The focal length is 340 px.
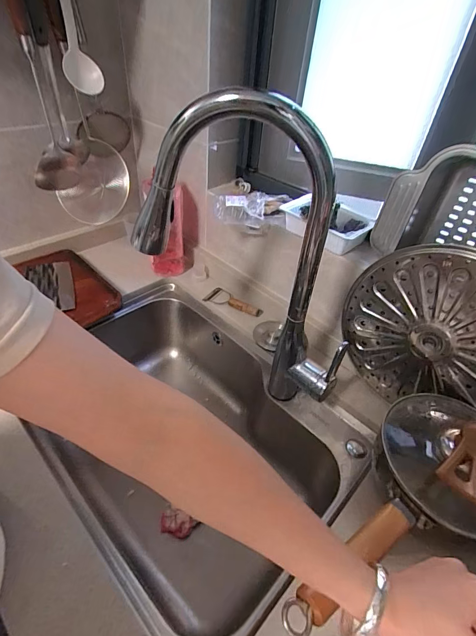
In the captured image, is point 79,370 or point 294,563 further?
point 294,563

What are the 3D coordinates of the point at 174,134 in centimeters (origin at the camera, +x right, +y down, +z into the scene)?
(-7.1, -20.5, 37.9)

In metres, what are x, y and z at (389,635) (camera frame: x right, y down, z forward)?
(0.109, 0.229, 0.244)

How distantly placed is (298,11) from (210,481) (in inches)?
24.30

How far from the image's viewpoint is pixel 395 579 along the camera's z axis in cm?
27.1

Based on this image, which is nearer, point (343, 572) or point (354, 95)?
point (343, 572)

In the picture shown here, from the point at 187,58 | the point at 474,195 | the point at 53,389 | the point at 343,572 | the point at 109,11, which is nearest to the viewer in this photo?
the point at 53,389

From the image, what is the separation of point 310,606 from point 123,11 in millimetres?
1022

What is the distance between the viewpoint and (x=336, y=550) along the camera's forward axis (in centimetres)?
25.7

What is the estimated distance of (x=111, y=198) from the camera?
2.683ft

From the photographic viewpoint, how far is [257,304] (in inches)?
29.58

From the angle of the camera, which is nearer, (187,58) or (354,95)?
(187,58)

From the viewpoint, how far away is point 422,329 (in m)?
0.514

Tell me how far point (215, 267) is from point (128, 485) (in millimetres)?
506

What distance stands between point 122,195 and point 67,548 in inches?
28.05

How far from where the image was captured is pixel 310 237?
42.8 cm

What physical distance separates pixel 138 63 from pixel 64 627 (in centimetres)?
96.2

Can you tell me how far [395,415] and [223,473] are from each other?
1.230 feet

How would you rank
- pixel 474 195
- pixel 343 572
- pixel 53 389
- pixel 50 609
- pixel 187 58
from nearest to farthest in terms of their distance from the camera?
pixel 53 389, pixel 343 572, pixel 50 609, pixel 474 195, pixel 187 58

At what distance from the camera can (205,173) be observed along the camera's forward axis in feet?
2.441

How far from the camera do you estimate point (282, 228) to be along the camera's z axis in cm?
63.4

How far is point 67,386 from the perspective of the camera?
0.205m

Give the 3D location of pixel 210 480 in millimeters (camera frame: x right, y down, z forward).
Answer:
(-20, 121, 252)
